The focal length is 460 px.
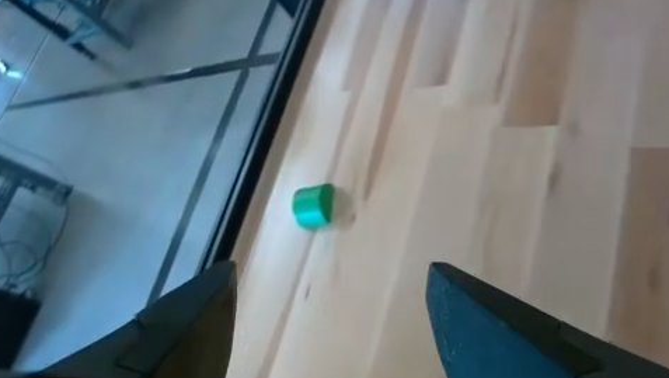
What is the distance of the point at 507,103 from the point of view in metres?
0.363

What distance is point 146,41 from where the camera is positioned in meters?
3.249

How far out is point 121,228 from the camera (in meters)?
2.324

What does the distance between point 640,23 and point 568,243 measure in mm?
167

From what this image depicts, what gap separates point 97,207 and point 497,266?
8.909 feet

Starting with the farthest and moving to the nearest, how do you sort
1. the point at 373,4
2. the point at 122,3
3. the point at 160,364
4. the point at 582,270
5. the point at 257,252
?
the point at 122,3 → the point at 373,4 → the point at 257,252 → the point at 582,270 → the point at 160,364

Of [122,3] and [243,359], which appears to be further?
[122,3]

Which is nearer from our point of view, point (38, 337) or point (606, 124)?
point (606, 124)

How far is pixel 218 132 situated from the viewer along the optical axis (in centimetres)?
221.3

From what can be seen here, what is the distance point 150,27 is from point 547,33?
3509 millimetres

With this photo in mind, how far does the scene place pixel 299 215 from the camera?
16.02 inches

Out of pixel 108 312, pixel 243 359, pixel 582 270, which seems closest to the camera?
pixel 582 270

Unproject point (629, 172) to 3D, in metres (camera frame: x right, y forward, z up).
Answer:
(0.181, 0.295, 0.010)

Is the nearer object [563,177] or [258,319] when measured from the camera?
[563,177]

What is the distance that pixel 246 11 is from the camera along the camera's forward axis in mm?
2614

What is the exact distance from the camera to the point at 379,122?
0.425 meters

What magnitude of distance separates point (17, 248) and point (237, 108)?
1.916m

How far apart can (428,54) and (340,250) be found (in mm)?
199

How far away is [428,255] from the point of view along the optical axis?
0.341 meters

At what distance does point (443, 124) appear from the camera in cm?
38.7

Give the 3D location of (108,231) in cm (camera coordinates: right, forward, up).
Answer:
(-123.2, 237.4, -22.9)

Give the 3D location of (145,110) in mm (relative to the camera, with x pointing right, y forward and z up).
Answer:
(-1193, 2786, 494)

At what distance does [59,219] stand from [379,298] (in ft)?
9.941
